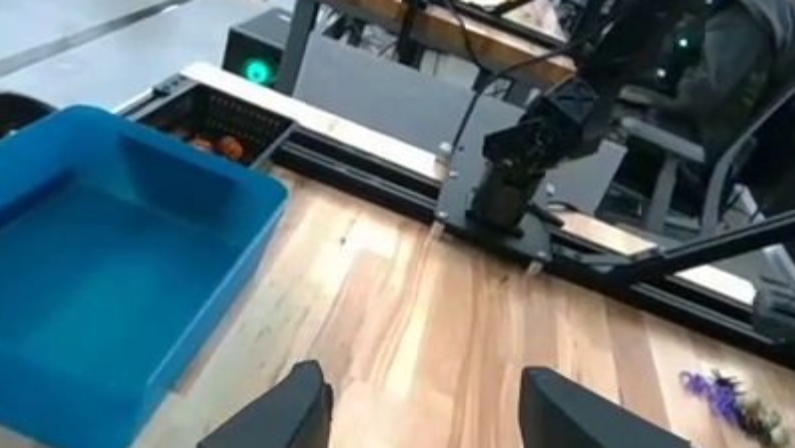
Q: Between saying the blue bin at pixel (46,269) is on the photo's right and saying it is on the photo's left, which is the mistake, the first or the second?
A: the first
Q: In a selfie-style mirrored version of this photo, is the blue bin at pixel (46,269) on the left side?
A: no
